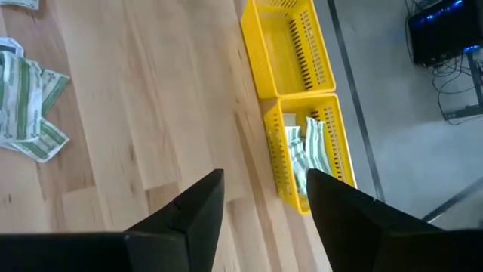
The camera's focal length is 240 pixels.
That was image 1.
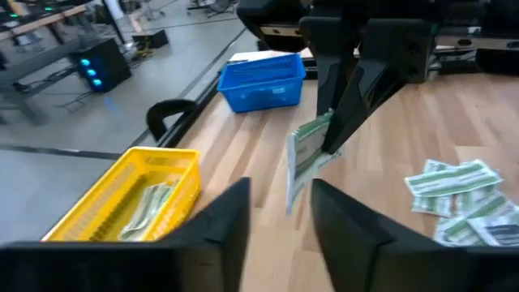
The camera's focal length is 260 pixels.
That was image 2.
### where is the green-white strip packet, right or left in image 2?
right

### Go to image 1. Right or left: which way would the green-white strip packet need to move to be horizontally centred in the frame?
right

